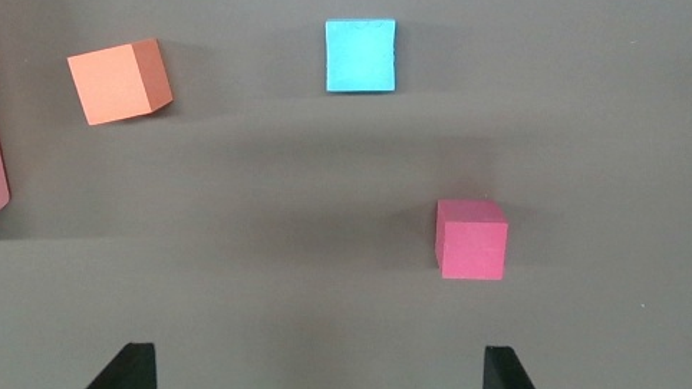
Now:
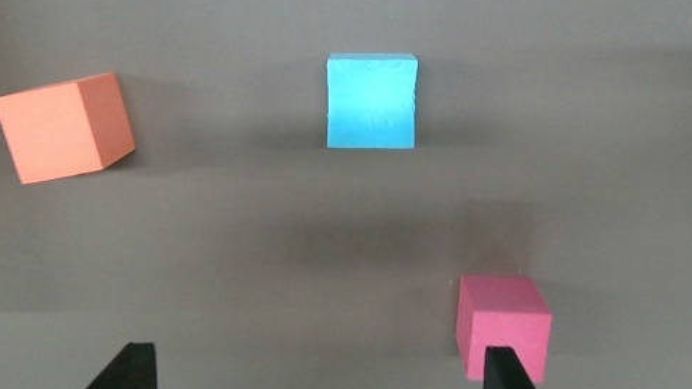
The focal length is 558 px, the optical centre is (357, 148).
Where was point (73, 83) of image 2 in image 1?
[128, 45]
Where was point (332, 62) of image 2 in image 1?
[329, 24]
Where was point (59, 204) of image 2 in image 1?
[112, 147]
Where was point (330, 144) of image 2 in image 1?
[329, 88]
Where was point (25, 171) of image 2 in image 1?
[91, 114]
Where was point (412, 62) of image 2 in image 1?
[391, 22]
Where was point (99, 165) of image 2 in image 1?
[149, 109]
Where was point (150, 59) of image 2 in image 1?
[184, 27]
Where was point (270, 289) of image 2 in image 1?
[283, 213]
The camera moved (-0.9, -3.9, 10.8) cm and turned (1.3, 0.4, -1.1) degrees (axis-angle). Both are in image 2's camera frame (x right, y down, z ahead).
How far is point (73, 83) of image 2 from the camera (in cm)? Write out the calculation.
Same point in image 1: (128, 45)
Lens distortion: small
Corrected for the turn = (128, 45) rotated by (-1.3, -0.4, 1.1) degrees = (126, 53)
Disparity in x = 126 - 73 = 53 px
Pixels from centre = 126 - 357 = -231 px
Depth = (focal length · move right - pixels from centre · move ahead) / disparity = (558 · (-0.9) - (-231) · 10.8) / 53 = (-502.2 - (-2494.8)) / 53 = 1992.6 / 53 = 37.6 cm
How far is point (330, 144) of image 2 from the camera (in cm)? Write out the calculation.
Same point in image 1: (329, 88)
Lens distortion: small
Corrected for the turn = (329, 88) rotated by (-1.3, -0.4, 1.1) degrees = (326, 100)
Disparity in y = 100 - 144 = -44 px
Pixels from centre = 100 - 148 = -48 px
Depth = (focal length · move down - pixels from centre · move ahead) / disparity = (558 · (-3.9) - (-48) · 10.8) / (-44) = (-2176.2 - (-518.4)) / (-44) = -1657.8 / (-44) = 37.7 cm
